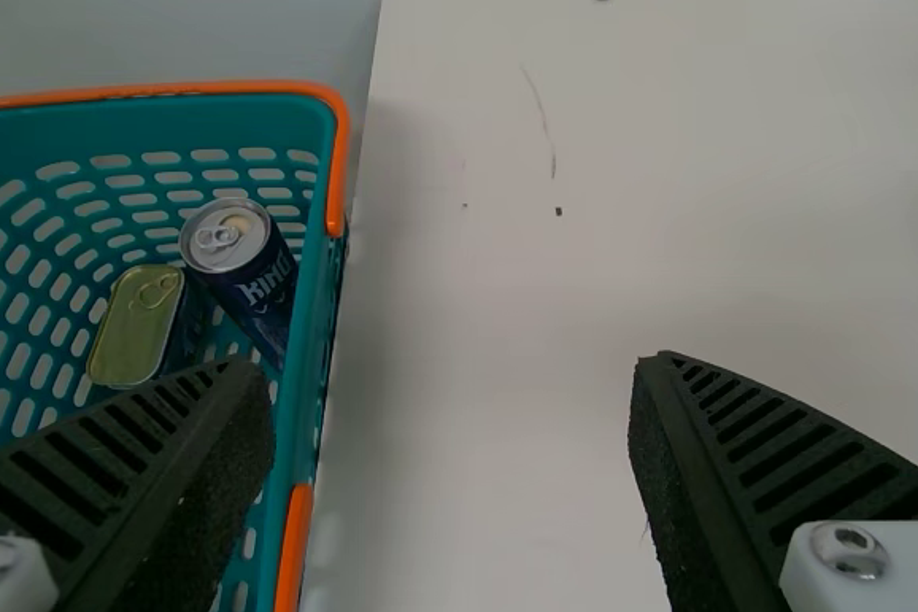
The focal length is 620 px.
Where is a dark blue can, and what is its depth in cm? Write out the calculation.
Pixel: (232, 245)
Edges: (221, 304), (288, 250)
Apparent size = sqrt((288 - 221)^2 + (304 - 250)^2) = 86 px
True size: about 5.2 cm
Distance from the camera = focal length * true size / apparent size = 620 * 5.2 / 86 = 37.5 cm
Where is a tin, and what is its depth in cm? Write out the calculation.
Pixel: (151, 325)
Edges: (104, 315), (197, 346)
Apparent size = sqrt((197 - 104)^2 + (346 - 315)^2) = 98 px
True size: about 7.1 cm
Distance from the camera = focal length * true size / apparent size = 620 * 7.1 / 98 = 44.9 cm
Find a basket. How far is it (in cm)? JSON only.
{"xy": [96, 174], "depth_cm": 42.9}
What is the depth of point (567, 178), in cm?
39.4
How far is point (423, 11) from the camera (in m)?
0.471
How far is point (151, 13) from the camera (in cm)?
50.9
